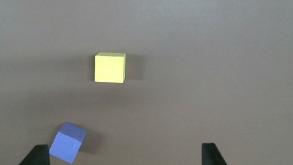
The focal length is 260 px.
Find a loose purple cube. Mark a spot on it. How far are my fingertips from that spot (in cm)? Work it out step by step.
Where the fingertips would meet: at (126, 147), depth ≈ 16.4 cm
Loose purple cube: at (66, 143), depth ≈ 59.0 cm
Ahead = object depth - fingertip depth = 59.0 - 16.4 = 42.6 cm
Right of the fingertips ≈ -16.5 cm
Down from the fingertips ≈ 14.7 cm
Distance = √(ahead² + right² + down²) = √(42.6² + (-16.5)² + 14.7²) = 48.0 cm
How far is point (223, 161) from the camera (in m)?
0.124
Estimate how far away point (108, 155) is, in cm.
65.9
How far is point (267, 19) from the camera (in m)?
0.614
